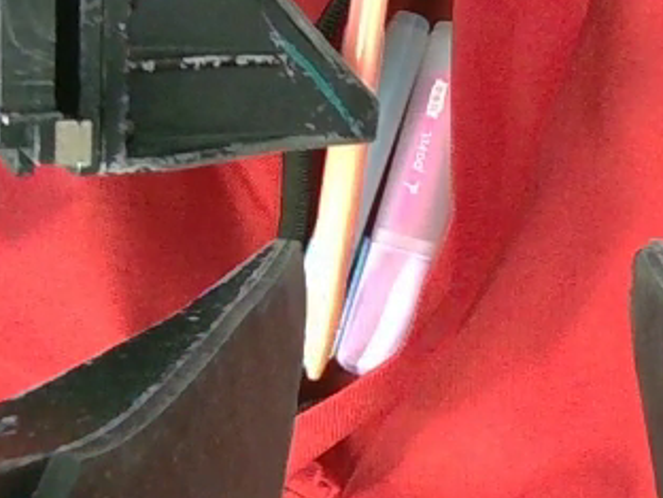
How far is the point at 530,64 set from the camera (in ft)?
0.91

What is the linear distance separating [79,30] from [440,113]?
13.0 cm

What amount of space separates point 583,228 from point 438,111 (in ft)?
0.21

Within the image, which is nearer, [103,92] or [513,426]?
[103,92]

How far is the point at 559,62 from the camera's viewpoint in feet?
0.93

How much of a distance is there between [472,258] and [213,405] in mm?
180

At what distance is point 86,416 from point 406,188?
0.21m

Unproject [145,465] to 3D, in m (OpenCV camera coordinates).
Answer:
(-0.015, 0.018, 0.083)

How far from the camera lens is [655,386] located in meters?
0.13

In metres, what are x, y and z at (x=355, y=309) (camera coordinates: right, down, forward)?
(0.009, 0.018, 0.295)

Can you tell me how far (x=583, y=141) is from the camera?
30.0cm

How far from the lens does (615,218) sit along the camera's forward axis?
0.30m

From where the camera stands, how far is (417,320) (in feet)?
0.86

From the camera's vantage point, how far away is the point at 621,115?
295 mm

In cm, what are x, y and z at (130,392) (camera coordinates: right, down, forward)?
(-1.8, 1.3, 9.1)

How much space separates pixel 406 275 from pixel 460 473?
0.229 feet

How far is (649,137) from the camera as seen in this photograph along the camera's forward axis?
0.29 metres

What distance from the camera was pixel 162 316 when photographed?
0.30m

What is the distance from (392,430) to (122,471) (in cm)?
23.9
